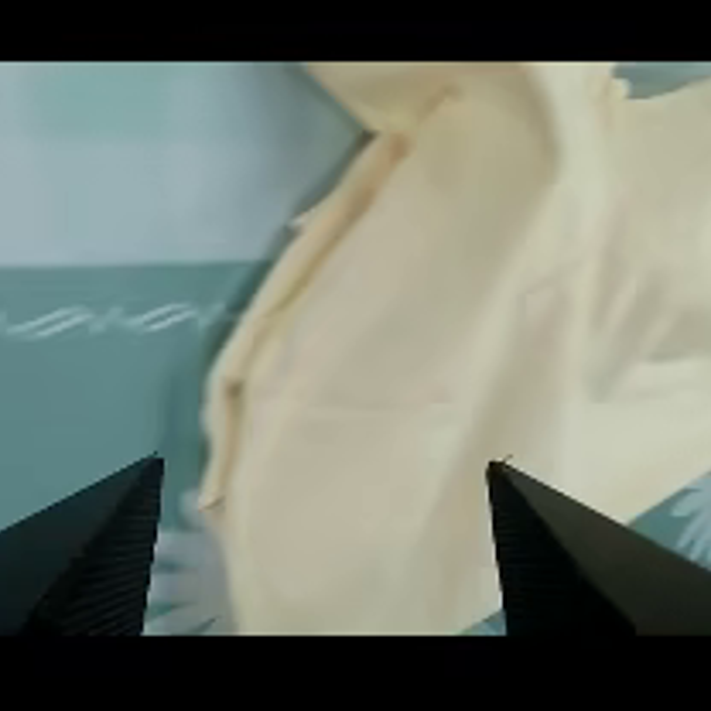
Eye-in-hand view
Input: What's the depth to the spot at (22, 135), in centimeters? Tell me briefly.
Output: In camera coordinates, the spot at (22, 135) has a depth of 22.9 centimeters.
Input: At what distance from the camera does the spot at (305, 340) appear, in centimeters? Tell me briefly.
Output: The camera sees the spot at (305, 340) at a depth of 30.1 centimeters.
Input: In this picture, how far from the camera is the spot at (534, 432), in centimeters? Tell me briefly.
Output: The spot at (534, 432) sits 38.6 centimeters from the camera.
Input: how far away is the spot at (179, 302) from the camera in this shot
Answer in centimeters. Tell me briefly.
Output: Seen from the camera, the spot at (179, 302) lies at a depth of 27.0 centimeters.
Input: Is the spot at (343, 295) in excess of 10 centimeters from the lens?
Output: yes
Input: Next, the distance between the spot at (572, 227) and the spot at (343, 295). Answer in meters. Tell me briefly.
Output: The spot at (343, 295) lies at a distance from the spot at (572, 227) of about 0.117 meters.
